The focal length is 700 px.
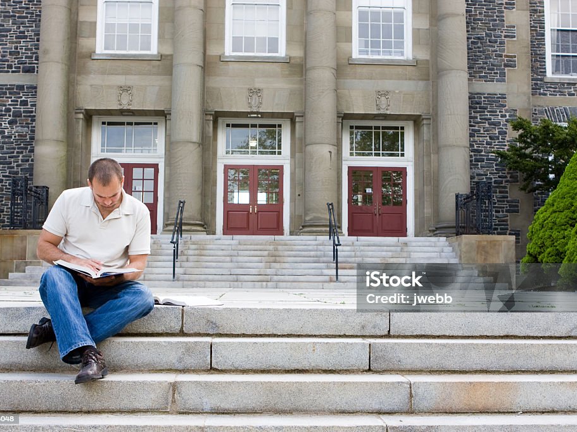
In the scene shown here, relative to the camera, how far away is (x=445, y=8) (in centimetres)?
1947

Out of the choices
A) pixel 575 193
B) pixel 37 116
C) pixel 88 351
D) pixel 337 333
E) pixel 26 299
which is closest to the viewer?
pixel 88 351

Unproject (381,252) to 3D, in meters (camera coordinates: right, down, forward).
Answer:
(2.11, 0.83, 15.85)

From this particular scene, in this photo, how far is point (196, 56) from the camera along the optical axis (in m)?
19.0

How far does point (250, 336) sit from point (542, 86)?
18.4 m

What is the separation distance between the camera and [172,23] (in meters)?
20.2

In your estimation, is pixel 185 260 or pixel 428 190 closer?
pixel 185 260

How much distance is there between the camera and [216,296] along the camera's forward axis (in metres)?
8.70

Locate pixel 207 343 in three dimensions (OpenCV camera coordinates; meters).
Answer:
(-0.57, 0.89, 4.89)

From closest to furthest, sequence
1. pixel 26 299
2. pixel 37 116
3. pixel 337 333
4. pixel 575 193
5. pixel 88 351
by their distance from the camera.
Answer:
pixel 88 351
pixel 337 333
pixel 26 299
pixel 575 193
pixel 37 116

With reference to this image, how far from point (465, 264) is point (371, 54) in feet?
30.5

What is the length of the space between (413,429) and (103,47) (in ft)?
59.8

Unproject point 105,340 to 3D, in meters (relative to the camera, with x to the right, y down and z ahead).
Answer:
(-1.26, 0.86, 4.82)

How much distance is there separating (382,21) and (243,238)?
8.47 m

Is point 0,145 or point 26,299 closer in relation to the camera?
point 26,299

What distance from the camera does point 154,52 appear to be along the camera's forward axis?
2015 centimetres

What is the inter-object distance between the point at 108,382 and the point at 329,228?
14.2 m

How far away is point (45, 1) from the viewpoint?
1923cm

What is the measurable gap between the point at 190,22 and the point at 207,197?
4819 millimetres

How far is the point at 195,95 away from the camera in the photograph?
18.8 m

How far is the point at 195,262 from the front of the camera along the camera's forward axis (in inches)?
590

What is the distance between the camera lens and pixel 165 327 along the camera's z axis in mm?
5112

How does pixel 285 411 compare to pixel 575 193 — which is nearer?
pixel 285 411
